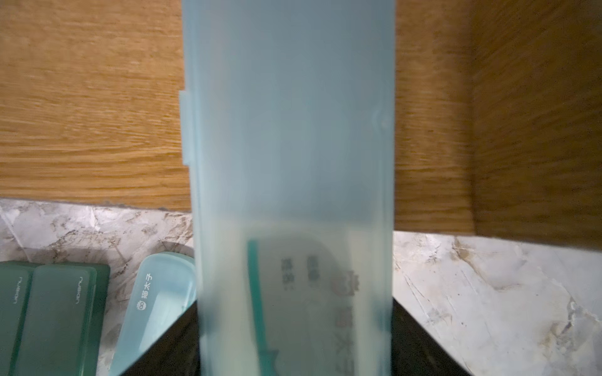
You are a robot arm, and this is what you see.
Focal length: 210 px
How far away from the viewer does the spot at pixel (531, 363) sit? Answer in a sentence.
=> The spot at pixel (531, 363) sits 24.0 cm from the camera.
Can you tell how far the spot at pixel (168, 32) is from the camera? Answer in a sentence.
=> From the lens, the spot at pixel (168, 32) is about 10.9 cm away.
How far is the spot at pixel (168, 32) to the spot at pixel (76, 304)? Answer in a sentence.
=> The vector from the spot at pixel (168, 32) to the spot at pixel (76, 304) has a length of 29.8 cm.
What's the depth to the spot at pixel (76, 304)? Answer in a sentence.
=> From the lens, the spot at pixel (76, 304) is about 23.7 cm away.
Say which is more distant from the camera: the spot at pixel (81, 63) or the spot at pixel (117, 271). Answer in a sentence.
=> Comparing the spot at pixel (117, 271) and the spot at pixel (81, 63), the more distant object is the spot at pixel (117, 271).
